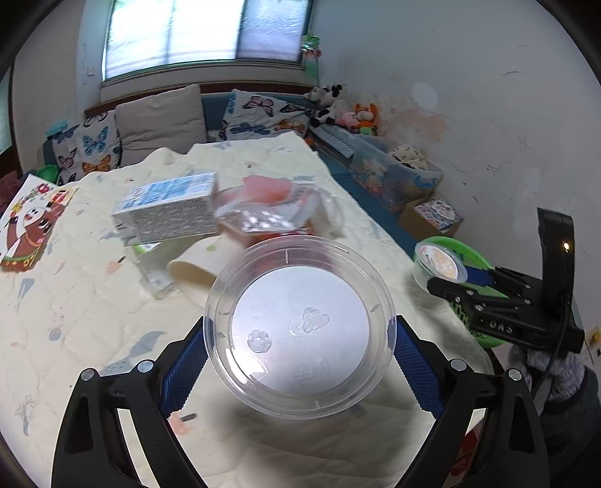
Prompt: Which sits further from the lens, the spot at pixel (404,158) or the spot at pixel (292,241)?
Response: It would be the spot at pixel (404,158).

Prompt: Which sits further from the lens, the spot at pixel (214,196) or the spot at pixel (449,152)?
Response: It would be the spot at pixel (449,152).

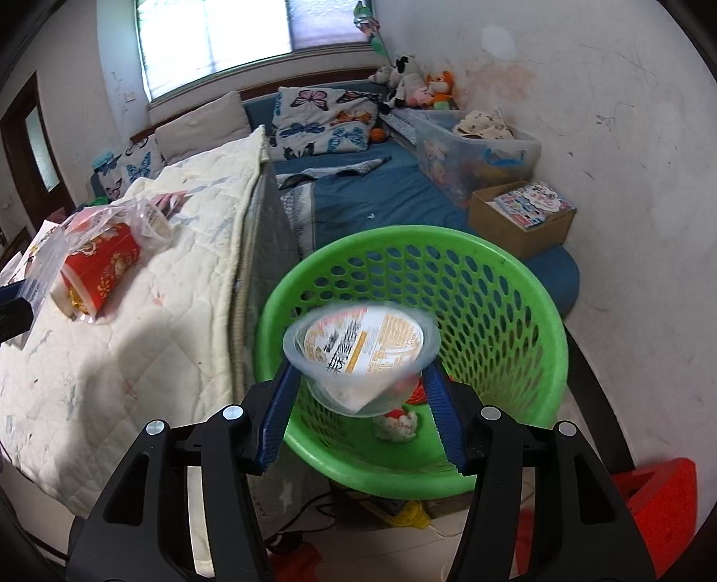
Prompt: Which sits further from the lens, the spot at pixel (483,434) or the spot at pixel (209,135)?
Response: It would be the spot at pixel (209,135).

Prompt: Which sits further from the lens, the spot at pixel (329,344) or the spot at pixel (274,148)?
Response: It would be the spot at pixel (274,148).

